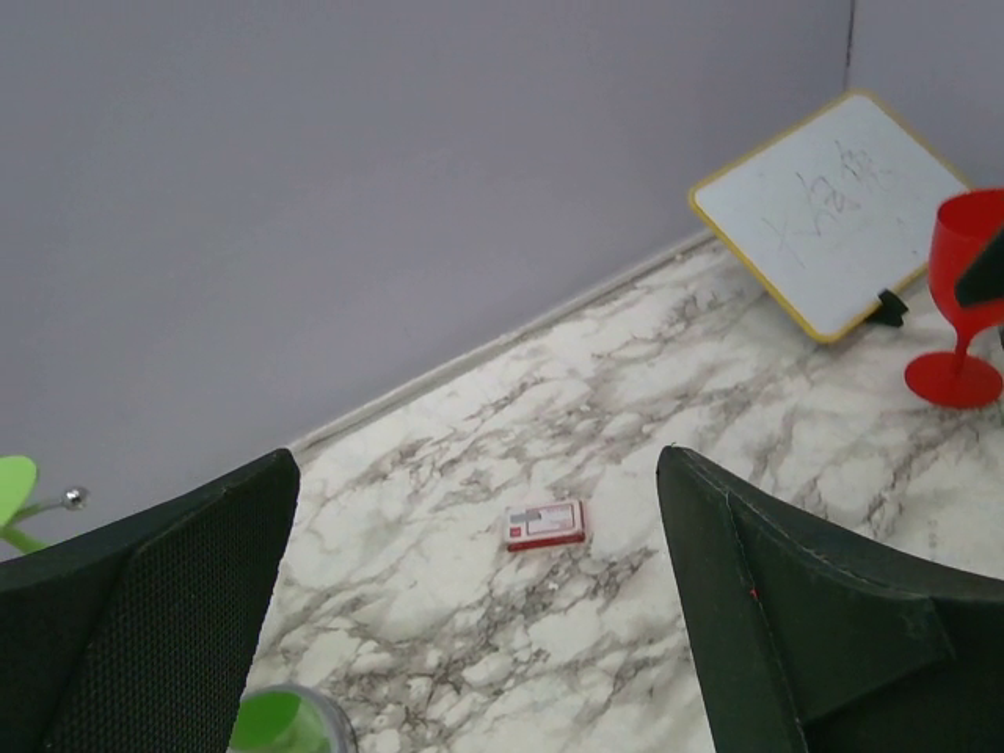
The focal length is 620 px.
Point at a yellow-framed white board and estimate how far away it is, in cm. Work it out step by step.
Position in the image: (827, 210)
Endpoints: (777, 138), (908, 281)
Apparent size = sqrt((908 - 777)^2 + (281 - 138)^2) = 194 px
True size: about 20.7 cm
Distance = focal length * true size / apparent size = 620 * 20.7 / 194 = 66.2 cm
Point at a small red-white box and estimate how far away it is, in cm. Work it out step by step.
Position in the image: (552, 524)
Endpoints: (505, 530), (582, 520)
Apparent size = sqrt((582 - 505)^2 + (530 - 520)^2) = 78 px
True size: about 6.9 cm
Distance = focal length * true size / apparent size = 620 * 6.9 / 78 = 54.8 cm
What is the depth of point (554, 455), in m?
0.610
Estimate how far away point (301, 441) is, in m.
0.732
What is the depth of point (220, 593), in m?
0.107
